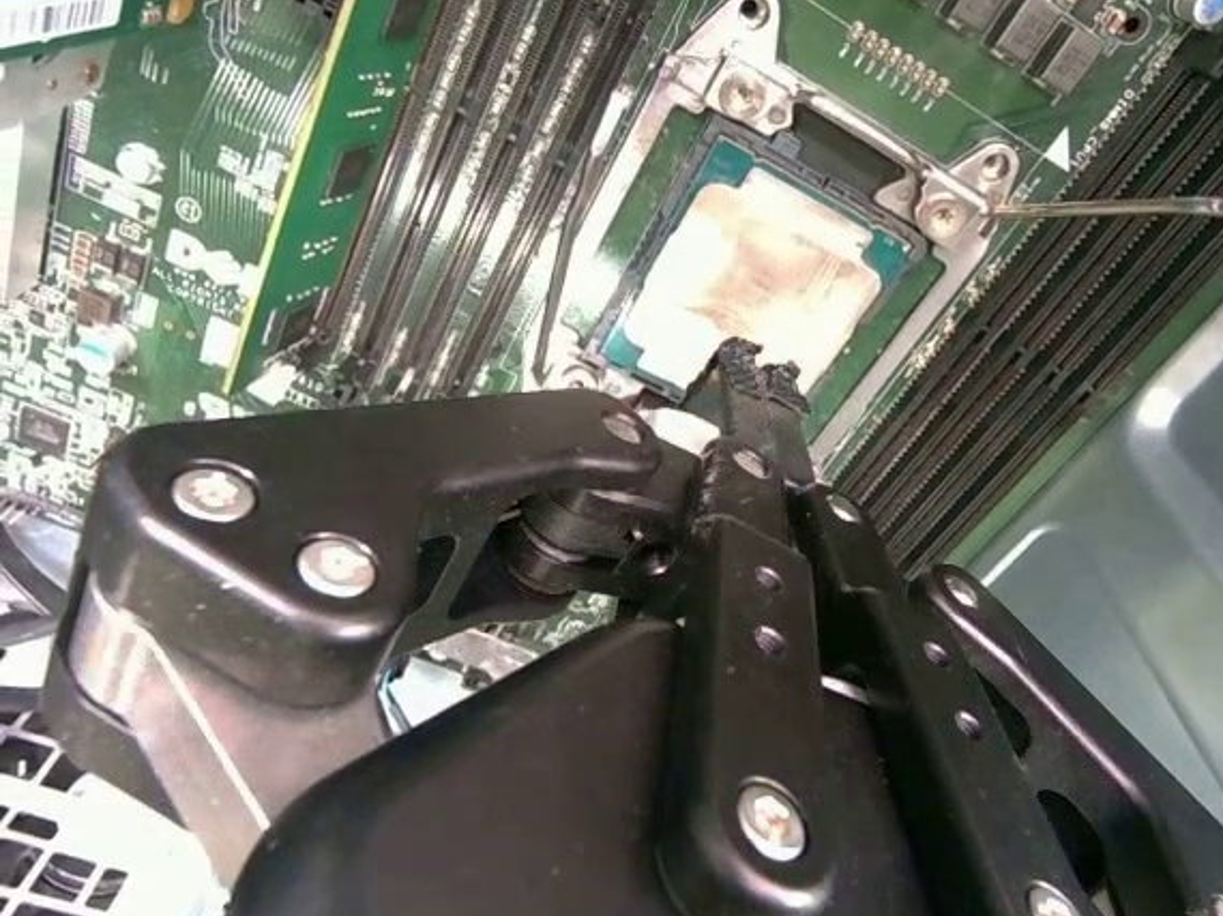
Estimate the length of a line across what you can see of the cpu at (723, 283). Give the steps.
Real size ≈ 4.4 cm
Endpoints: (661, 246), (838, 351)
Size in pixels = sqrt((838 - 661)^2 + (351 - 246)^2) = 206 px
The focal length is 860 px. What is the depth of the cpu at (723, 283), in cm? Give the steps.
Distance = focal length * real size / size in pixels = 860 * 4.4 / 206 = 18.4 cm
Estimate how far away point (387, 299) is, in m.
0.181
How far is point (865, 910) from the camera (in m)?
0.067
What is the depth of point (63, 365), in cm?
19.4
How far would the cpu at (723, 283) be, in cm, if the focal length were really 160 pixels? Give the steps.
Distance = focal length * real size / size in pixels = 160 * 4.4 / 206 = 3.4 cm
